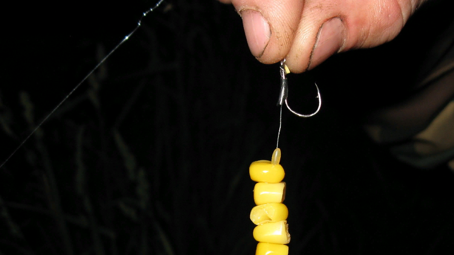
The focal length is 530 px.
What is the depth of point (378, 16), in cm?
16.2
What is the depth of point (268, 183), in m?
0.16
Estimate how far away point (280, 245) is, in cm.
16.2
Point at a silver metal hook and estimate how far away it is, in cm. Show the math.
Location: (285, 93)
Endpoints: (280, 66), (312, 116)
Size in the image = sqrt((312 - 280)^2 + (116 - 66)^2) = 59 px
Physical size ≈ 1.8 cm
Distance = focal length * physical size / size in the image = 530 * 1.8 / 59 = 16.2 cm
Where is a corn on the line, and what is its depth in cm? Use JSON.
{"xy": [265, 236], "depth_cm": 16.0}
